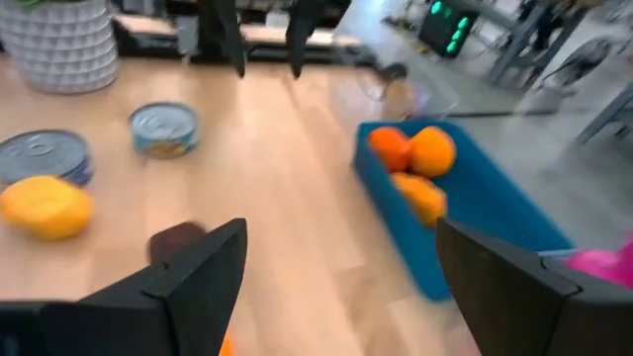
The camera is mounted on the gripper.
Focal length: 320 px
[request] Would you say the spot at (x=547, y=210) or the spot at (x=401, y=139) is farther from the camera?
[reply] Of the spot at (x=547, y=210) and the spot at (x=401, y=139), the one farther from the camera is the spot at (x=547, y=210).
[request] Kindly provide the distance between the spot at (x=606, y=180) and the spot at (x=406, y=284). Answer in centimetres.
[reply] The distance of the spot at (x=606, y=180) from the spot at (x=406, y=284) is about 272.8 centimetres.
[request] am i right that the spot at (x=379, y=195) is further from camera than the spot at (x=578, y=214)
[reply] no
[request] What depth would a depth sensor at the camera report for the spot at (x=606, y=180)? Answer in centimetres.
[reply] The picture puts the spot at (x=606, y=180) at a depth of 225.8 centimetres.
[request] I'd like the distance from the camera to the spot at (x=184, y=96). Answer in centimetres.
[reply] Looking through the camera, the spot at (x=184, y=96) is about 53.7 centimetres away.
